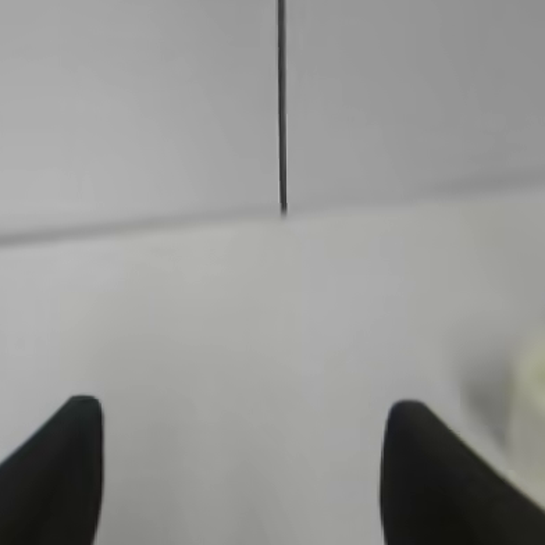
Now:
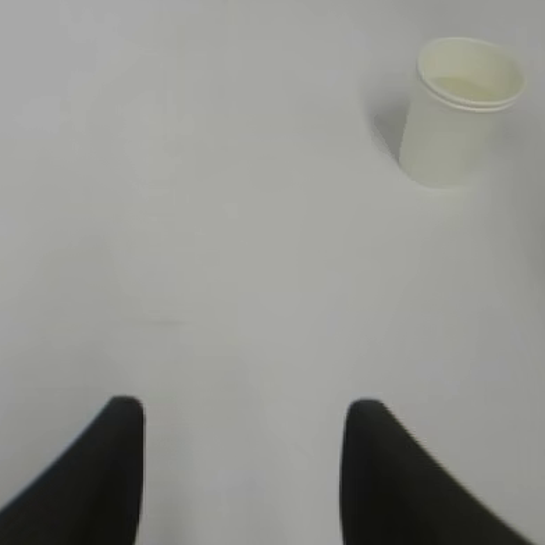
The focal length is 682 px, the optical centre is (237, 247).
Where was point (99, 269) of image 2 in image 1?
out of view
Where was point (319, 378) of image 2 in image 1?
out of view
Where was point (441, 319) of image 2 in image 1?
out of view
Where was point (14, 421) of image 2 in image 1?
out of view
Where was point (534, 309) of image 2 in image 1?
out of view
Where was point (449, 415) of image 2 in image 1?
out of view
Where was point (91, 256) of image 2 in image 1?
out of view
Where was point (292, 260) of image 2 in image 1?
out of view
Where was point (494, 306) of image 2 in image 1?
out of view
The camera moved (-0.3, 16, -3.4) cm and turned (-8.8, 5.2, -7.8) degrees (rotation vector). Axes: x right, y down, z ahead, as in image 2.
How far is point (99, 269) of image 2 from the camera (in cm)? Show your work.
In image 1: out of view, so can't triangulate
Estimated depth ≈ 41.1 cm
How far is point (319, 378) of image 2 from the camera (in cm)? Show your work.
In image 1: out of view, so can't triangulate
Estimated depth ≈ 37.3 cm
